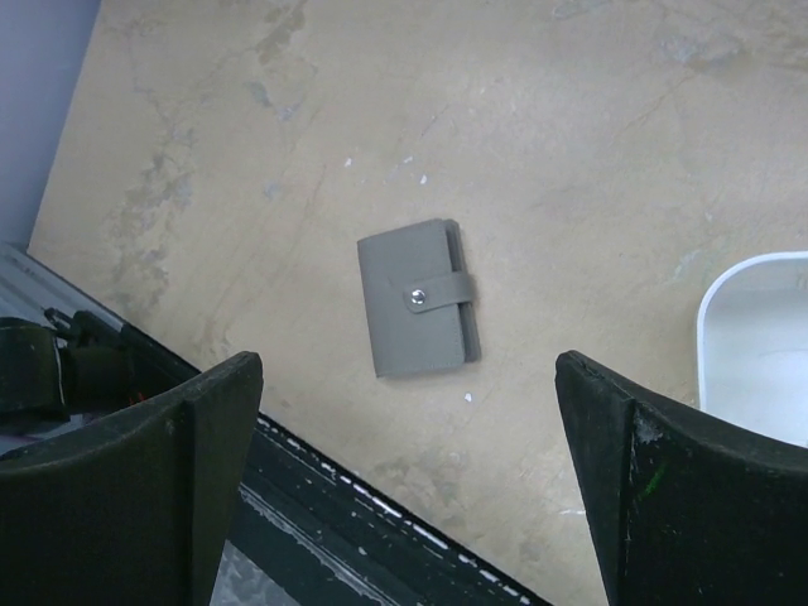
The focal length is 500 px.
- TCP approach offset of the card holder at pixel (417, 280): 154 millimeters
